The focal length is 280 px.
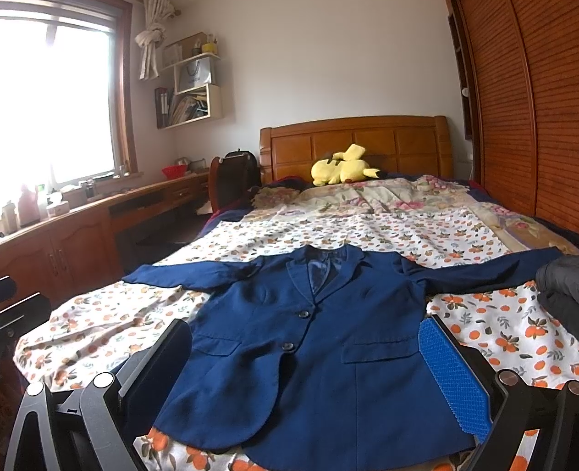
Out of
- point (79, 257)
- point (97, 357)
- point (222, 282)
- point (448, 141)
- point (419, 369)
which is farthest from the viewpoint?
point (448, 141)

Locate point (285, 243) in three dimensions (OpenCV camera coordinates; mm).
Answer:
(-15, 27, 1024)

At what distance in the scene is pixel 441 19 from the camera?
5.051 feet

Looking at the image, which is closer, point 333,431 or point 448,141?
point 333,431

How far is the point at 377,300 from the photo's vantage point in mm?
524

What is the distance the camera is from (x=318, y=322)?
50.9cm

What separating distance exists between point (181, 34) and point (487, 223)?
2918mm

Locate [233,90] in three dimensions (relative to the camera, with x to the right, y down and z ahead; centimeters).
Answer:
(-50.1, -125.3, 218.0)

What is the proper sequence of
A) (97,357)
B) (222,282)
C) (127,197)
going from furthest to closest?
(127,197)
(222,282)
(97,357)

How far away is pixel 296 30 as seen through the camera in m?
1.897

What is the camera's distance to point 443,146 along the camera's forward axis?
71.12 inches

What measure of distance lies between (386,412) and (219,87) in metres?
2.549

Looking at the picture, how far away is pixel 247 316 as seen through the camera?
1.822 feet

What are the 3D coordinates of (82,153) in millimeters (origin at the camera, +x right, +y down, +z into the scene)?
(-1483, -585, 1544)

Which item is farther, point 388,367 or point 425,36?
point 425,36

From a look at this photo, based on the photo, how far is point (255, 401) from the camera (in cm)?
32.5

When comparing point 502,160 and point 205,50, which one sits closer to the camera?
point 502,160

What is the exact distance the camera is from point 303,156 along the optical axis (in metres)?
2.095

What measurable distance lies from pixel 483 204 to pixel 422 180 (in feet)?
2.425

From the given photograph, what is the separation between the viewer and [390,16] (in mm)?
1661

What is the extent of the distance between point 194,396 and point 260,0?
9.099 feet

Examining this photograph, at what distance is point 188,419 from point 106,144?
84.88 inches

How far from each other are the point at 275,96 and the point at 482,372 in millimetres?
2378
